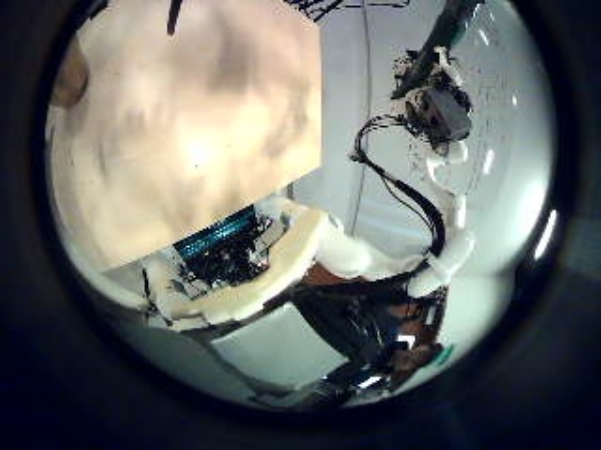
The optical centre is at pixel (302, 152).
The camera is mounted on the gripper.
How distant is the spot at pixel 359,233 from the spot at pixel 216,209? Answer: 139.9 cm
closest to cam between the spot at pixel 216,209 and the spot at pixel 350,132? Answer: The spot at pixel 216,209
What distance is the spot at pixel 235,207 from the camera at? Answer: 39.9 cm
Which would the camera see as farther away: the spot at pixel 359,233 or the spot at pixel 252,134? Answer: The spot at pixel 359,233
